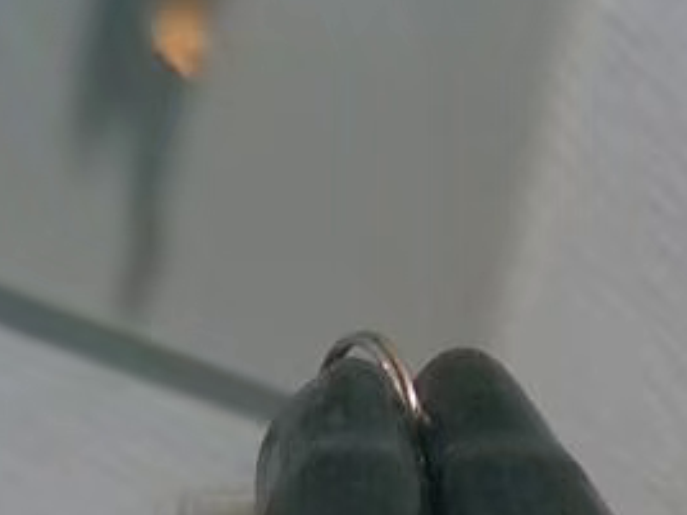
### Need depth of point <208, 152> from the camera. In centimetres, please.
21.1 cm

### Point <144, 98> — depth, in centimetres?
21.5 cm

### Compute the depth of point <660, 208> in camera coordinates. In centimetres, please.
17.9 cm

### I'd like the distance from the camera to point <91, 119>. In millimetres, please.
223 mm

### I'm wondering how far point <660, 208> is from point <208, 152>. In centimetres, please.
8.8 cm

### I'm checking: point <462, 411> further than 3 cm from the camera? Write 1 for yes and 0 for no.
1

